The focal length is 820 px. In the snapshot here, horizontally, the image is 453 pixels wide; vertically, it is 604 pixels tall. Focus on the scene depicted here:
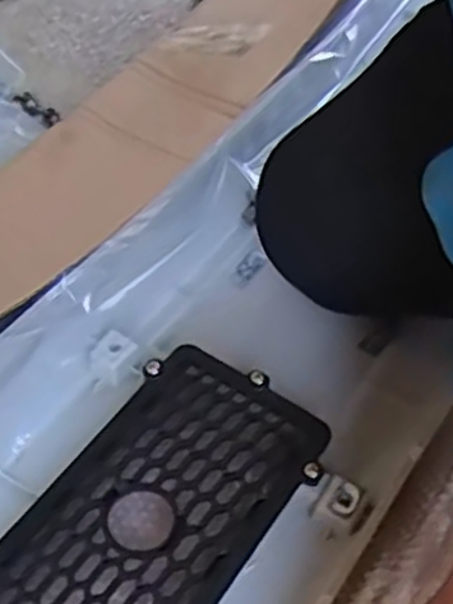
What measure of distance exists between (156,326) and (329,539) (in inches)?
7.81

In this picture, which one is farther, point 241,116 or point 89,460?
point 241,116

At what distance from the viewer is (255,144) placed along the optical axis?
0.667 metres

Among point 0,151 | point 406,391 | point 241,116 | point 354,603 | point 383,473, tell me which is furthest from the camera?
point 0,151

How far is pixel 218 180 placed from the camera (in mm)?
645

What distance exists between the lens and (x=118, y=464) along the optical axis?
511 millimetres

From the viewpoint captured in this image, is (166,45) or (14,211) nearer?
(14,211)

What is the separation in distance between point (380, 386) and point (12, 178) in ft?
1.022

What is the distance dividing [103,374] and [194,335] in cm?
8.2

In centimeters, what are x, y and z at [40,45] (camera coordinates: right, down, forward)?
(-21.9, -30.1, 93.6)

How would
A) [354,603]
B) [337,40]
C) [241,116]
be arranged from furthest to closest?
1. [337,40]
2. [241,116]
3. [354,603]

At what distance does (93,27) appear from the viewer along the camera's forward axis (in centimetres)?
94.5

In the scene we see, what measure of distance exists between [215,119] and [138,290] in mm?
164

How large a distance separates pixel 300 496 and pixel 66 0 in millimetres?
723

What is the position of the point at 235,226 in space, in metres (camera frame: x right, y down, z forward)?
(0.007, -0.062, 0.679)

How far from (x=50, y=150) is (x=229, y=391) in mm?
239

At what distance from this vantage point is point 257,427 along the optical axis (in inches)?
20.97

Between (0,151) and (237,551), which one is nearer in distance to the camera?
(237,551)

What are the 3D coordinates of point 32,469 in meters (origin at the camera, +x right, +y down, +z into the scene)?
(-0.129, 0.111, 0.545)

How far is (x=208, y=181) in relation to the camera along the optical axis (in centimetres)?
63.3

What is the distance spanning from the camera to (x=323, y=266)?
54.1 cm

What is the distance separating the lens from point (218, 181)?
644 mm

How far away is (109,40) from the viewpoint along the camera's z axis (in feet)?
3.065
